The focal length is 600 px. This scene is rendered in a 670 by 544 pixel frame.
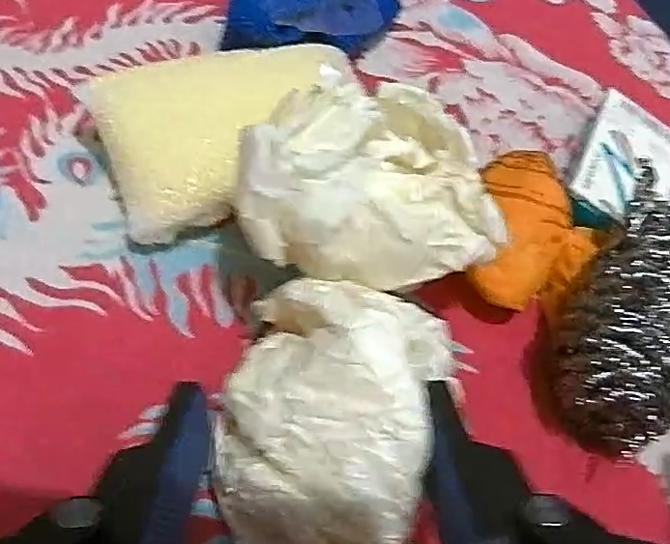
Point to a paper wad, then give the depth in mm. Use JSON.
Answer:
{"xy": [322, 435], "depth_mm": 106}

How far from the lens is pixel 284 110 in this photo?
5.13 inches

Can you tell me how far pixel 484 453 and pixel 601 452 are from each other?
82mm

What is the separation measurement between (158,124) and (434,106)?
2.90 inches

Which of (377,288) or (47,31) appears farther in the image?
(47,31)

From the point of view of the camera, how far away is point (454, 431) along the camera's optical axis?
10.4 centimetres

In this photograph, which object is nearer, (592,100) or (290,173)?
(290,173)

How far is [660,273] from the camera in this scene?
0.477 ft

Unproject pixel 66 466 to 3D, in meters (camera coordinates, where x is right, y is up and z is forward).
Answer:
(-0.060, -0.044, 0.120)

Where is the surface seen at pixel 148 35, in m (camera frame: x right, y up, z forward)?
(-0.072, 0.091, 0.209)

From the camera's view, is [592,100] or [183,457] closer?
[183,457]

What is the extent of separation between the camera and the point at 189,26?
21.7cm

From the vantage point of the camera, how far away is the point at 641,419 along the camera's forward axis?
0.450 ft

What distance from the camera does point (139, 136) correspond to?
0.152m

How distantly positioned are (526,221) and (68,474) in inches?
5.42

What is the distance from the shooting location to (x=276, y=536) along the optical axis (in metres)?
0.111

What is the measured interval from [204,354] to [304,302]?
0.123 feet

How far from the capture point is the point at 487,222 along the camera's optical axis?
13.9cm
